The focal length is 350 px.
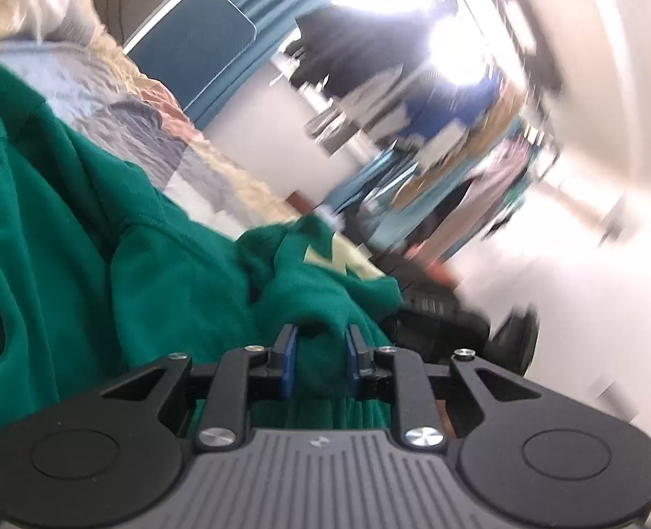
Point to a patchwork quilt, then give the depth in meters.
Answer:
[135, 117], 0.571 meters

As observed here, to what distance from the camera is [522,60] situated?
1761 millimetres

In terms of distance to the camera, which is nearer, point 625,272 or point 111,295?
point 111,295

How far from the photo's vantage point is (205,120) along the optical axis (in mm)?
2217

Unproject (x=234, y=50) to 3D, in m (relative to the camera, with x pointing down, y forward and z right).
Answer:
(-0.917, 1.287, -0.394)

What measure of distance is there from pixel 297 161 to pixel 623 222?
2.658 m

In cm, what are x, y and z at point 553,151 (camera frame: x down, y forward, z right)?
(-90.8, 234.4, 186.5)

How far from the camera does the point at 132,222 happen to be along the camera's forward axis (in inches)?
9.93

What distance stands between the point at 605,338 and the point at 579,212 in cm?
104.1

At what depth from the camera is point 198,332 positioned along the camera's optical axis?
24.9 cm

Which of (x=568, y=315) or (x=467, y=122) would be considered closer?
(x=467, y=122)

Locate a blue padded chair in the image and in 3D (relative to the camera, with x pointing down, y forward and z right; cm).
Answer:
[196, 37], at (-95.3, 119.2, -54.6)

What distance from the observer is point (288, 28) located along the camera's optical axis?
6.594 feet

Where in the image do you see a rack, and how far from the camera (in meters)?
(440, 112), 1.655 meters

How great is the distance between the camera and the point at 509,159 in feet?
6.417

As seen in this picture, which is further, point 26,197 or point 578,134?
point 578,134

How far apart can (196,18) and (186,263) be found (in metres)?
1.414

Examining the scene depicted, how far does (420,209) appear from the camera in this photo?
195.0 centimetres

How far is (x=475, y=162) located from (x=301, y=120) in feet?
4.357

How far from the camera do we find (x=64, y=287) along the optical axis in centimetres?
19.4
